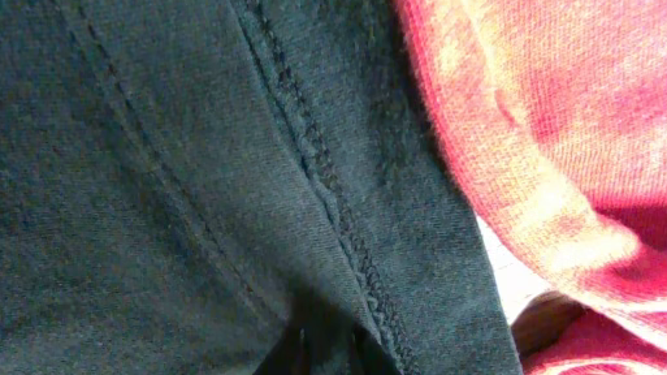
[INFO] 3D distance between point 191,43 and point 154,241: 4cm
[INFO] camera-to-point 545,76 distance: 7cm
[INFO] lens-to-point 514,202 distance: 7cm
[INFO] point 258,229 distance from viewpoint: 8cm
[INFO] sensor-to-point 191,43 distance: 7cm
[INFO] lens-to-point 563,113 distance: 8cm
